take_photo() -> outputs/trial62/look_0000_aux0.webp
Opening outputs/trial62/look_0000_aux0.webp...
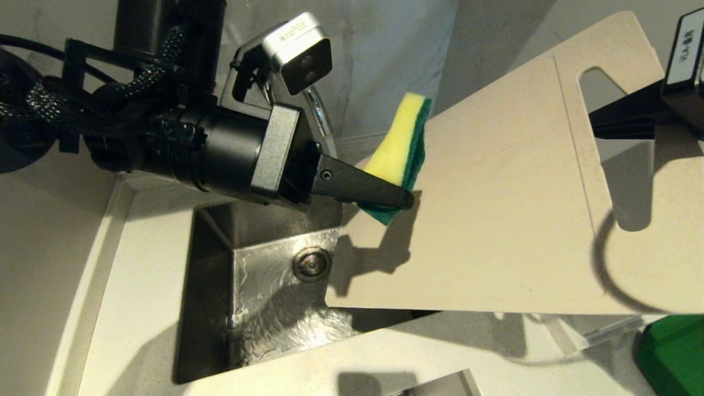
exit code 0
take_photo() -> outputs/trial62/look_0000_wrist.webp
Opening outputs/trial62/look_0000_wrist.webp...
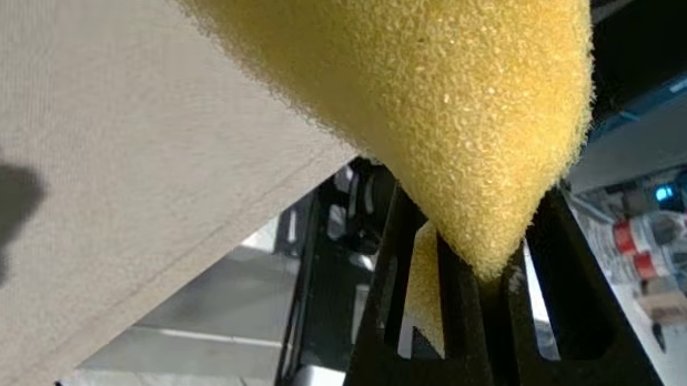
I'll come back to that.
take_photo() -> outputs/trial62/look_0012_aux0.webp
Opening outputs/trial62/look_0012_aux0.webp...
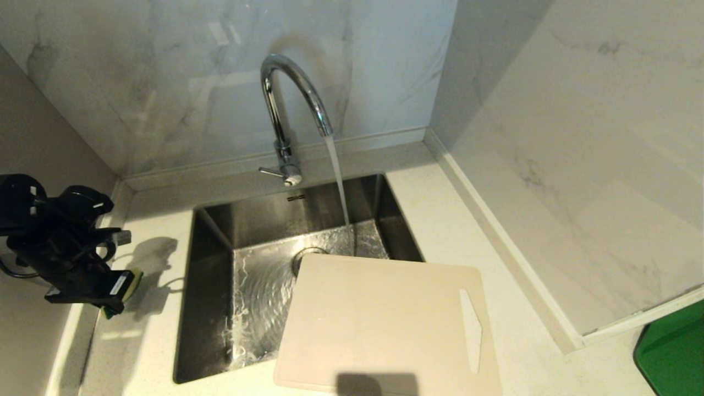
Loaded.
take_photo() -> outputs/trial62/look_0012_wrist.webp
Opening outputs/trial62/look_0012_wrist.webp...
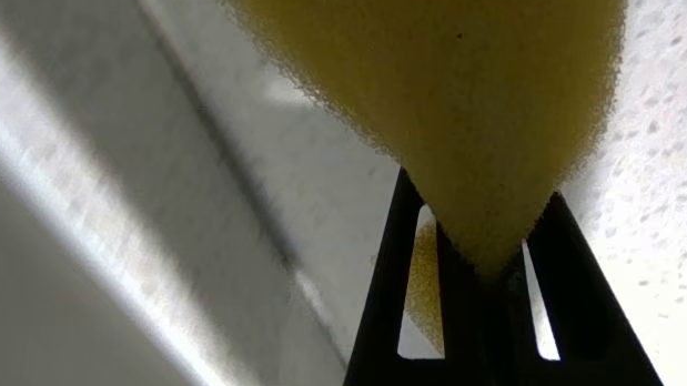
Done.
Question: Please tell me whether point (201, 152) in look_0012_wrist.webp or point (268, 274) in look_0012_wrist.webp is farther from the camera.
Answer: point (268, 274) in look_0012_wrist.webp

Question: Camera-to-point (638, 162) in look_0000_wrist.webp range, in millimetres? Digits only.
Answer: 1174

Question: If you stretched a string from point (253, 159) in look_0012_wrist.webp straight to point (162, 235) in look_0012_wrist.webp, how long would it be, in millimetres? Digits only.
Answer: 36

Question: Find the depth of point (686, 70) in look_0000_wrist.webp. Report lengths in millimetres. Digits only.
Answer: 430

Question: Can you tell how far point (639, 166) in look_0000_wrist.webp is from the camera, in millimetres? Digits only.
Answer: 1172

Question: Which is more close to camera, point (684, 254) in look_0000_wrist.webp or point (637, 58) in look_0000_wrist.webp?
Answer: point (637, 58) in look_0000_wrist.webp

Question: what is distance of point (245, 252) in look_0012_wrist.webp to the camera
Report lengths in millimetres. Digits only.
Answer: 210

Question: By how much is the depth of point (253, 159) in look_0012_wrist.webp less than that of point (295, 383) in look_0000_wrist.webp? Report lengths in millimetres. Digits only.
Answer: 350

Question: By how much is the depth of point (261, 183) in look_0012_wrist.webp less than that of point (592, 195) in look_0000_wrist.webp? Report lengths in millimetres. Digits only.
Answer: 1045

